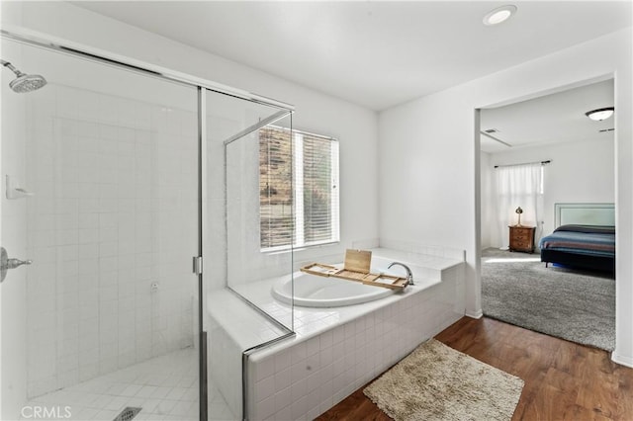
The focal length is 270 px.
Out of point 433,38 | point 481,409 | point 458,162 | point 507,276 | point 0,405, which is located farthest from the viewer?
point 507,276

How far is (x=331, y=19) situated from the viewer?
1847mm

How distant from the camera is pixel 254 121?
1.84 m

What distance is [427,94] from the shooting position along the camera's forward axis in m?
3.16

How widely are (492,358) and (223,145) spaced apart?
8.30ft

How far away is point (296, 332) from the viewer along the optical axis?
1616 millimetres

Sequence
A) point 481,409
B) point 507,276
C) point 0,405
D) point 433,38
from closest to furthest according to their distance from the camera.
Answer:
point 0,405 → point 481,409 → point 433,38 → point 507,276

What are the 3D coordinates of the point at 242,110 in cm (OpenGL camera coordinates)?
(-47, 65, -175)

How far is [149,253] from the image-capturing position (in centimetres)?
176

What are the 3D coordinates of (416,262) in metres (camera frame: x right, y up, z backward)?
(1.07, -0.55, -2.90)

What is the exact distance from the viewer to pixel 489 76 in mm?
2674

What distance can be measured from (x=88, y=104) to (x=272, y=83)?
1.52 m

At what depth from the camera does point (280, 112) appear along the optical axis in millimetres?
1854

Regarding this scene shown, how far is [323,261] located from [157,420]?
1949 millimetres

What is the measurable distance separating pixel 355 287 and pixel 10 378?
2.39m

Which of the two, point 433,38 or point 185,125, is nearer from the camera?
point 185,125

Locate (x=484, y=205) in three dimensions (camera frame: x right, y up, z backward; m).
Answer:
(4.21, 0.14, -6.84)

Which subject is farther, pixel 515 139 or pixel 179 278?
pixel 515 139

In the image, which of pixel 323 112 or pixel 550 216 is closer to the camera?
pixel 323 112

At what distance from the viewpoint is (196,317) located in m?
1.56

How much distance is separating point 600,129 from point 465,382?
234 inches

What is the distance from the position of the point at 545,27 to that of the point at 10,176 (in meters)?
3.36

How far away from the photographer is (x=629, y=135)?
6.31 feet
